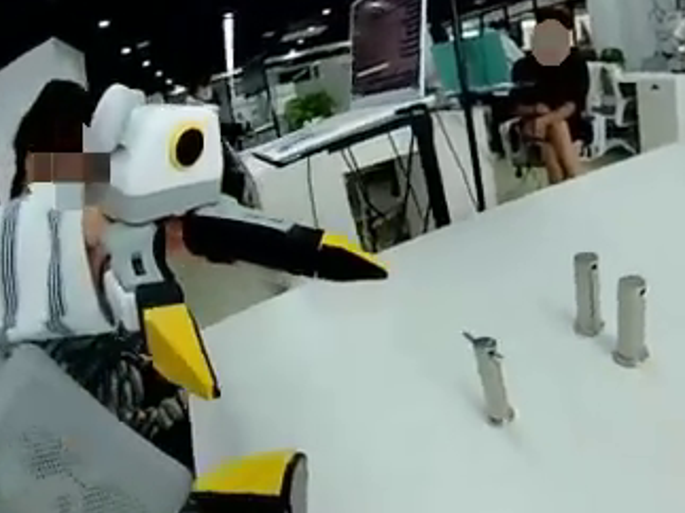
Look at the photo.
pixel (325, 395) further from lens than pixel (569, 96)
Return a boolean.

false

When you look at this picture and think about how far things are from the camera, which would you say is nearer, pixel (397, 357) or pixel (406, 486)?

pixel (406, 486)

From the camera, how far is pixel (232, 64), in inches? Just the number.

200

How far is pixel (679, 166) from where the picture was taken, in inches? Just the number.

24

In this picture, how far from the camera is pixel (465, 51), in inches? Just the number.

69

